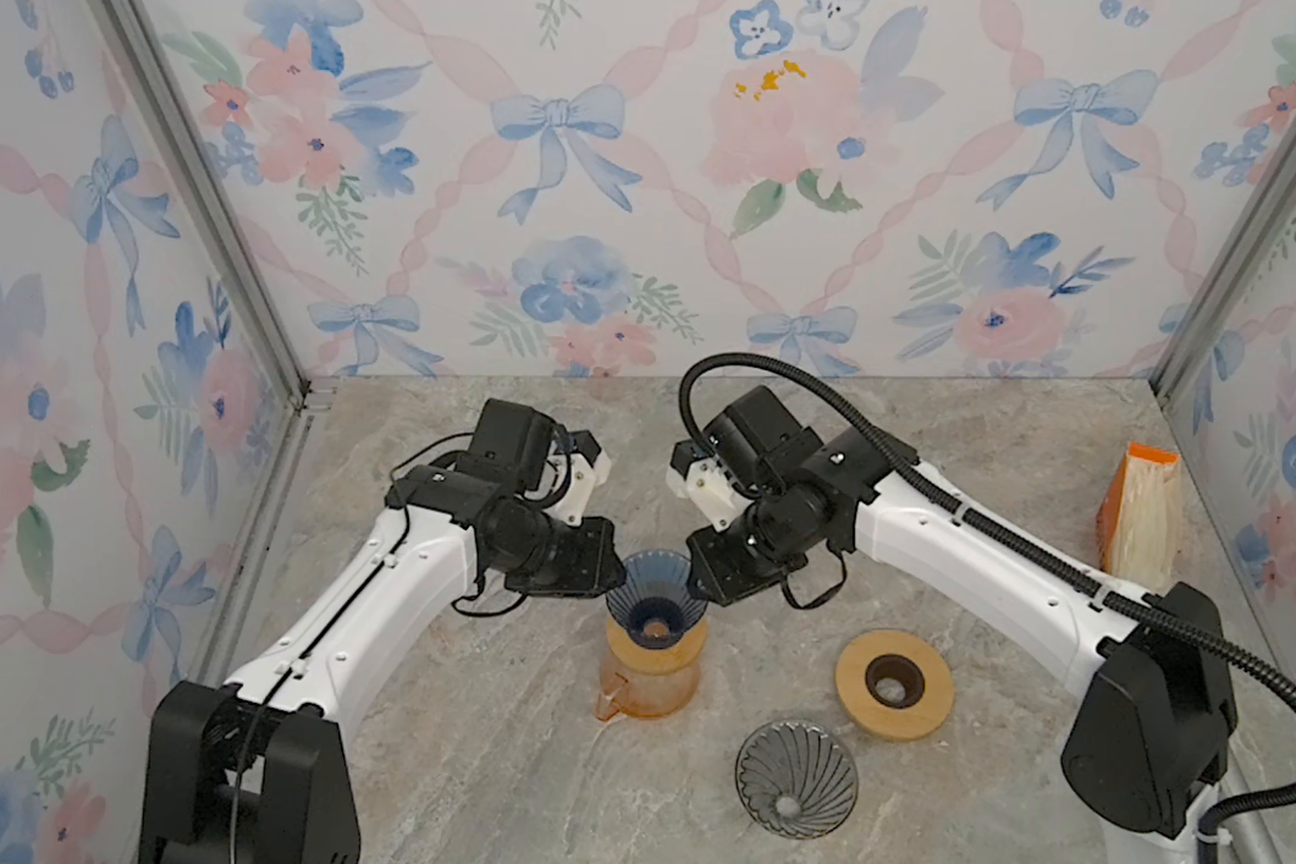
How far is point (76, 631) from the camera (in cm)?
82.6
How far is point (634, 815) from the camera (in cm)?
87.0
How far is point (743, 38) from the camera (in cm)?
91.9
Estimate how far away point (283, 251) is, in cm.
110.7
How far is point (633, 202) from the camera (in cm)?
106.5
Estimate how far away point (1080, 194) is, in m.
1.05
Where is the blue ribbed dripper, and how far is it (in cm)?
(655, 607), 89.8 cm
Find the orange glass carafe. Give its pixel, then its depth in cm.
(639, 684), 93.8 cm
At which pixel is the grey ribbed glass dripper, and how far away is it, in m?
(795, 779), 0.857 m
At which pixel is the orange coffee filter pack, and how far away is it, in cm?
(1140, 504), 98.0 cm
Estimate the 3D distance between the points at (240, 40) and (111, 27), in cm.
11.0
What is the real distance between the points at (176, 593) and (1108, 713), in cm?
91.5
